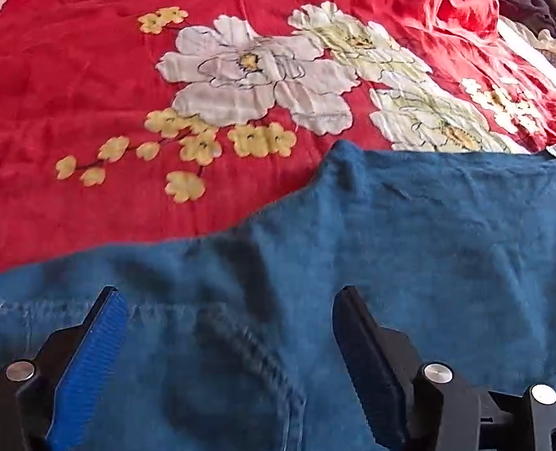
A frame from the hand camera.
Query: Tell me the distance from the viewpoint to the blue pants near (419, 252). In cm, please. No need to be exact.
Result: 21 cm
Query: How far off is point (380, 449) from whoever took this picture in cm? No need to be exact.
Result: 15 cm
Query: does the red floral blanket near (35, 79) sit further than 60 cm away from the lens
Result: No
Query: In this picture, how far from the camera is point (337, 30) in cm? No need to be exact.
Result: 39 cm
Query: Tell me which of point (55, 151) and point (428, 50) sits nearer to the lens.
Result: Point (55, 151)
Query: Not the pixel distance, the real one: how far is the blue pants near (419, 252) from point (428, 50) in cm? No need to be exact.
Result: 33 cm
Query: Tell me if point (325, 162) is beyond 55 cm from the camera.
Result: No
